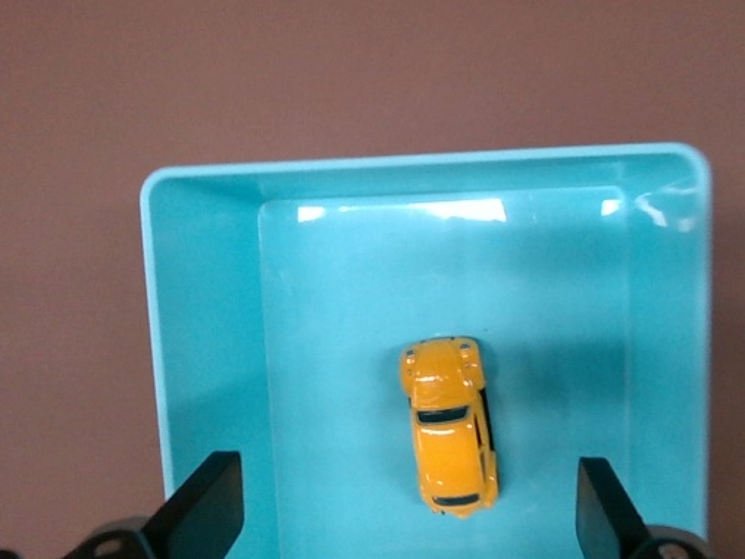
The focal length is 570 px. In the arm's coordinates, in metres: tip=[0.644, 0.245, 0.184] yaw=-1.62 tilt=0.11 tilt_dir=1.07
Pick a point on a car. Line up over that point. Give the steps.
Car: pixel (440, 369)
Going straight down, the gripper lands at: (457, 373)
Error right in the image ≈ -0.010 m
Error up in the image ≈ 0.003 m
Image right, in the arm's axes = (cos(yaw), sin(yaw)) = (cos(-1.62), sin(-1.62)) = (-0.049, -0.999)
Image up, in the arm's axes = (-sin(yaw), cos(yaw)) = (0.999, -0.049)
Move = error right * image right + error up * image up = -0.010 * (-0.049, -0.999) + 0.003 * (0.999, -0.049) = (0.003, 0.010) m
New position = tip + move = (0.644, 0.245) + (0.003, 0.010) = (0.647, 0.255) m
Length of the move = sqrt(0.003^2 + 0.010^2) = 0.010 m
Lined up already (within 0.02 m)? 0.010 < 0.02, so yes
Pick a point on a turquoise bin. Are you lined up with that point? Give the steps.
Turquoise bin: pixel (293, 274)
Going straight down, the gripper lands at: (457, 373)
Error right in the image ≈ -0.101 m
Error up in the image ≈ 0.056 m
Image right, in the arm's axes = (cos(yaw), sin(yaw)) = (cos(-1.62), sin(-1.62)) = (-0.049, -0.999)
Image up, in the arm's axes = (-sin(yaw), cos(yaw)) = (0.999, -0.049)
Move = error right * image right + error up * image up = -0.101 * (-0.049, -0.999) + 0.056 * (0.999, -0.049) = (0.061, 0.098) m
New position = tip + move = (0.644, 0.245) + (0.061, 0.098) = (0.705, 0.343) m
Length of the move = sqrt(0.061^2 + 0.098^2) = 0.115 m
Lined up (within 0.02 m)? 0.115 >= 0.02, so no
